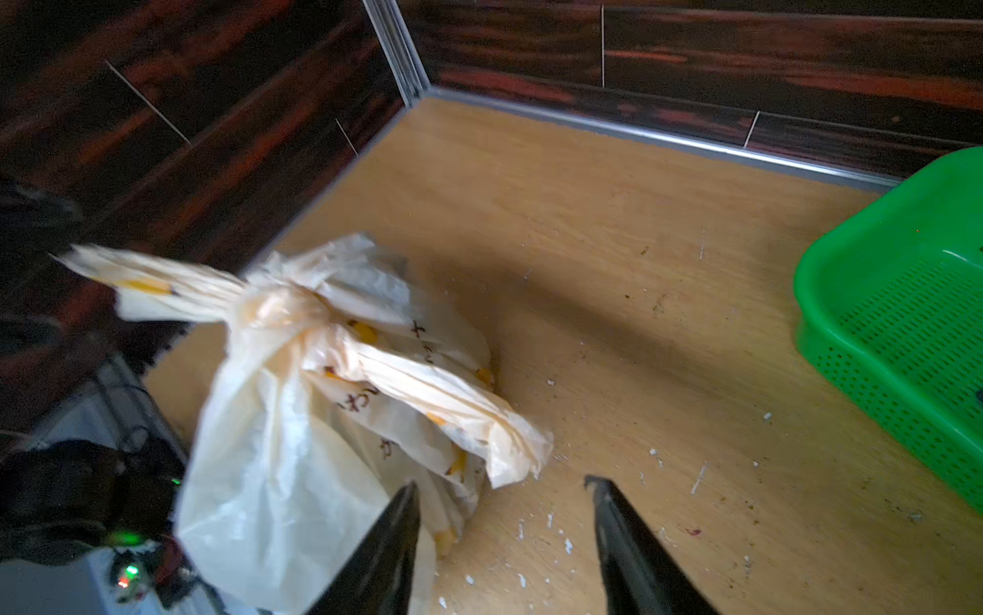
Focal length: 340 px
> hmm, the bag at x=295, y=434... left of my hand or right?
Easy: left.
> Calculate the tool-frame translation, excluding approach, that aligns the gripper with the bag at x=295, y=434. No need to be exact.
Go 0.09 meters to the left and 0.03 meters down.
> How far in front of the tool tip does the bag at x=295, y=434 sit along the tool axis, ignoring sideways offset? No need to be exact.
It's 0.05 meters.
